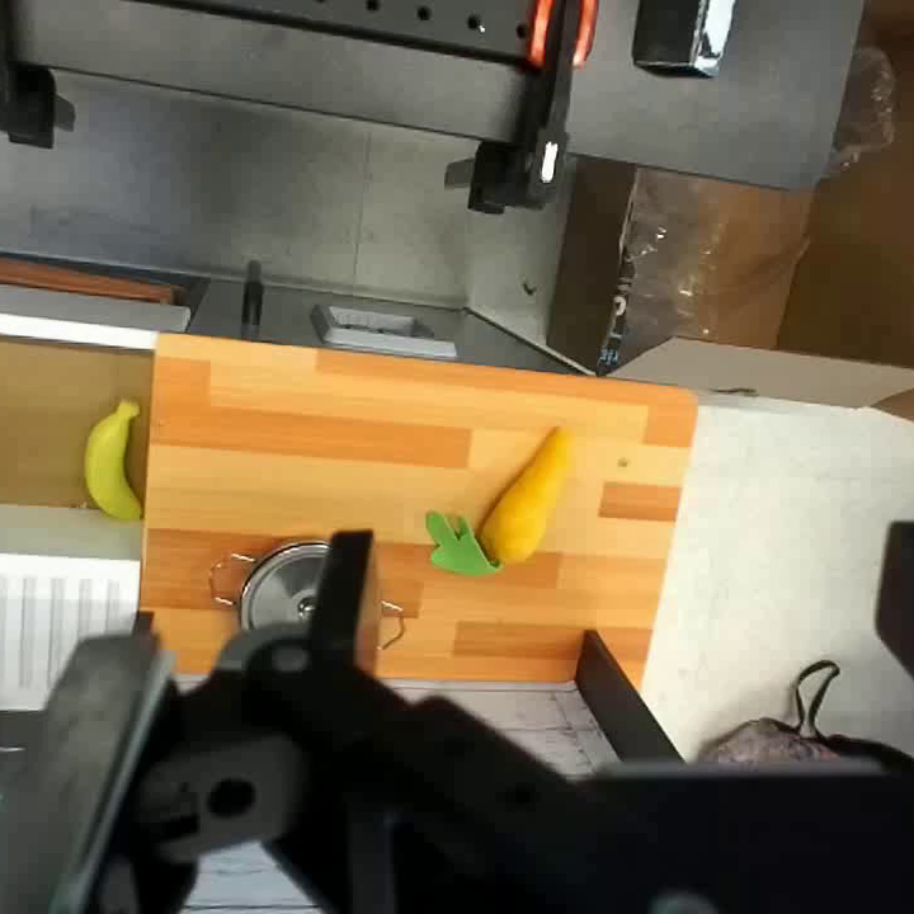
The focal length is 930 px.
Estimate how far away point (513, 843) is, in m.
0.078
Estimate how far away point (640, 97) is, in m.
0.548
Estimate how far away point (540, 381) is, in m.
0.660
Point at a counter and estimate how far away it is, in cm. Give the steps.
Position in the image: (321, 405)
Endpoints: (144, 501), (669, 548)
Size in the image = √((669 - 144)² + (548 - 501)²) = 527 px
Physical size ≈ 38.5 cm
Distance = focal length · physical size / size in the image = 930 · 38.5 / 527 = 67.9 cm
